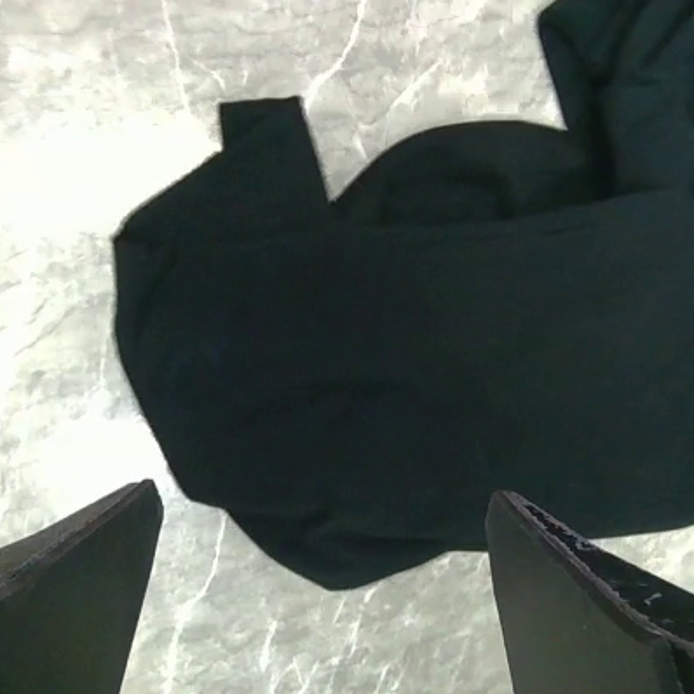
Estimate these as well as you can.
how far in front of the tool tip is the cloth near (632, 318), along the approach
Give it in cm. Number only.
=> 15.1
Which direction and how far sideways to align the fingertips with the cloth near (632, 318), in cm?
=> right: 13.1
